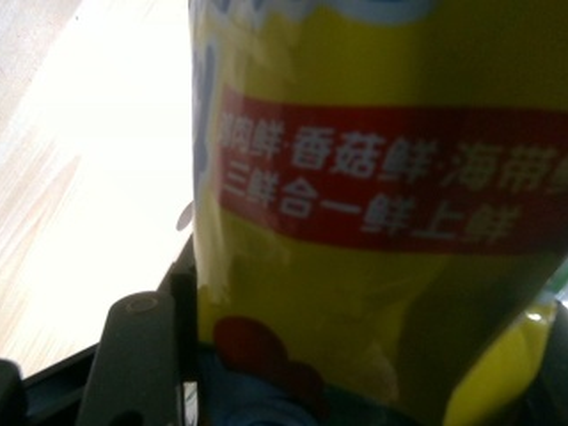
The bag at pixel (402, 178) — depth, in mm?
It's 50 mm away.
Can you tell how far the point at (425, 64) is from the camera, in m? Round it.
The camera is 0.04 m from the point at (425, 64).
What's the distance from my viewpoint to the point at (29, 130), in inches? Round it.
Roughly 9 in.
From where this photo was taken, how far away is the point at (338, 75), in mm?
I'd estimate 47 mm.
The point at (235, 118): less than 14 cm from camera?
yes
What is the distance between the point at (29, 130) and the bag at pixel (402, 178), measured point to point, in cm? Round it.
25 cm
